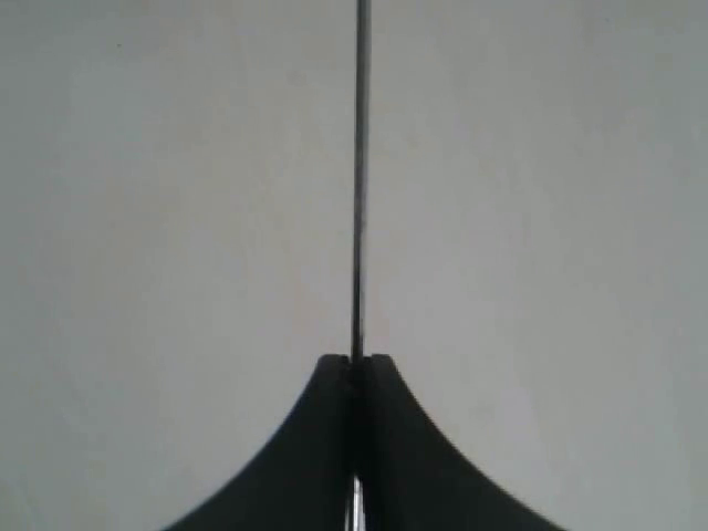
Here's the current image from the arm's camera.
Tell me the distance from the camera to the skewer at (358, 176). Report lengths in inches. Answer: 9 inches
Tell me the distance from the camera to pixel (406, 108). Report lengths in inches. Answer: 9 inches
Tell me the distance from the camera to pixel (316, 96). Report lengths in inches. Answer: 9 inches
